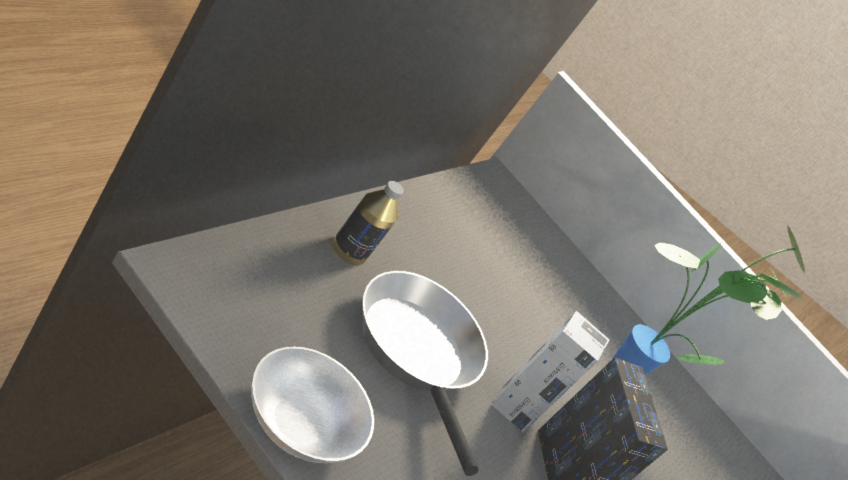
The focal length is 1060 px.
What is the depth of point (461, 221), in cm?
210.7
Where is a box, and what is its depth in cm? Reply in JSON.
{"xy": [604, 428], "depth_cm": 164.5}
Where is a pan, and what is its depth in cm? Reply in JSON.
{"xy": [425, 343], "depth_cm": 178.9}
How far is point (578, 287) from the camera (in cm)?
217.6
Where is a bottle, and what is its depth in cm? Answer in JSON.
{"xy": [368, 224], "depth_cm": 177.5}
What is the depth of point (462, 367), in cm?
179.3
